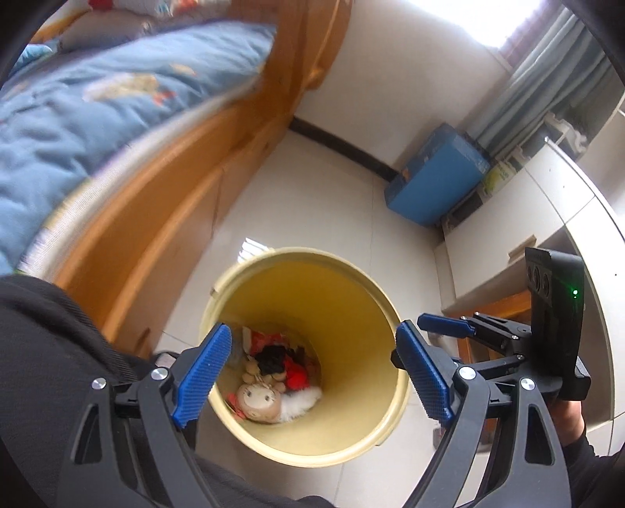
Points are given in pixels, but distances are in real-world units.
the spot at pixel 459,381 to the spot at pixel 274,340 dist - 469 millimeters
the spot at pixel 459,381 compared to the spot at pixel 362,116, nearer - The spot at pixel 459,381
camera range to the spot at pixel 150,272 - 271 millimeters
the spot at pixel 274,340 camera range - 495 millimeters
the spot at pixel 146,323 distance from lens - 308 millimeters
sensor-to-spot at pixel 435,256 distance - 983 millimeters
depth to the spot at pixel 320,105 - 932 millimeters
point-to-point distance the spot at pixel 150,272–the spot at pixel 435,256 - 1045 millimeters
